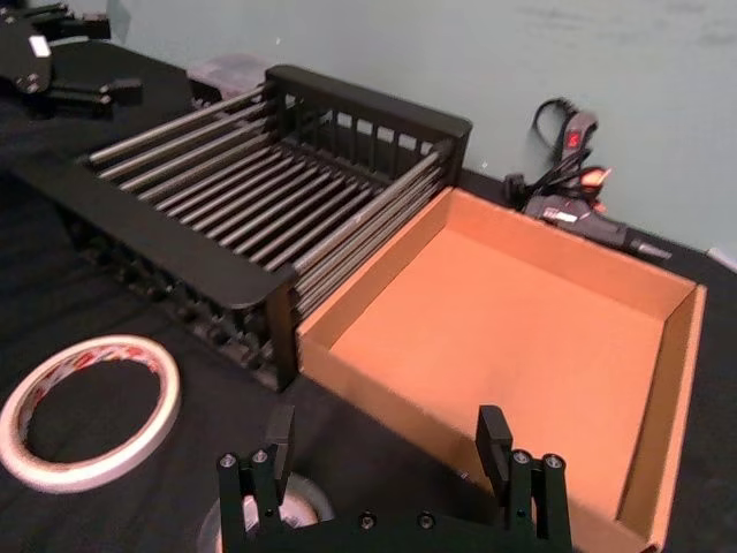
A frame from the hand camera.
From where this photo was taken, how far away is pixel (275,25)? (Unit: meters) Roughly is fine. 0.54 m
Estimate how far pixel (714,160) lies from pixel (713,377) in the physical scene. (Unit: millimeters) 177 mm
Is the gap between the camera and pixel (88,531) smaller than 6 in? no
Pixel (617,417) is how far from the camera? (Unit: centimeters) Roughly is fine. 28 cm
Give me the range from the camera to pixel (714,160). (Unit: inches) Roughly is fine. 14 in
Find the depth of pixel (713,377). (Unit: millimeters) 306 mm
